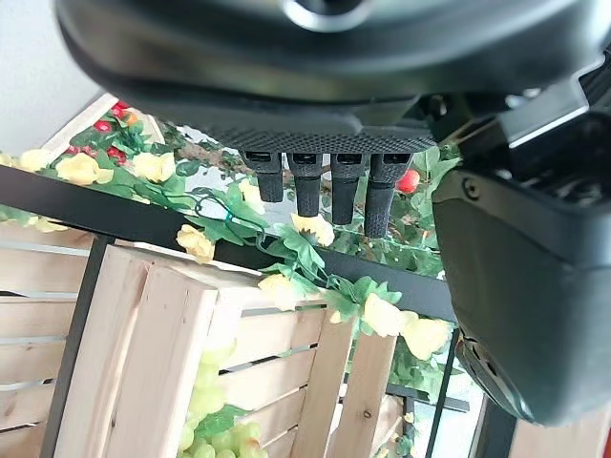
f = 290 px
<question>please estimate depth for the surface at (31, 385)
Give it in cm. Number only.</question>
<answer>40</answer>
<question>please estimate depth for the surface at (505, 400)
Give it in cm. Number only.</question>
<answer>8</answer>
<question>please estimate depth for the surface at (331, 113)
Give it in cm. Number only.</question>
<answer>6</answer>
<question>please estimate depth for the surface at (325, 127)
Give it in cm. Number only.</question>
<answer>6</answer>
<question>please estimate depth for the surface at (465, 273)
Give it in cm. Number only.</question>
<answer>8</answer>
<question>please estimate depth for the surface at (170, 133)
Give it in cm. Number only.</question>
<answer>119</answer>
